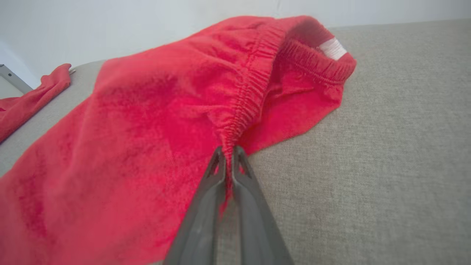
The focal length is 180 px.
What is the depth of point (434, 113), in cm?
11.8
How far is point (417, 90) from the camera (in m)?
0.134
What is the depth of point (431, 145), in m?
0.106
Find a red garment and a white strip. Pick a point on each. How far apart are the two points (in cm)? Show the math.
Red garment: pixel (239, 85), depth ≈ 10.9 cm
White strip: pixel (332, 49), depth ≈ 13.5 cm
Gap in the image plane ≈ 7.9 cm
Depth gap = 13.5 - 10.9 = 2.6 cm
Straight-line distance = √(gap in the image plane² + depth gap²) = √(7.9² + 2.6²) = 8.3 cm
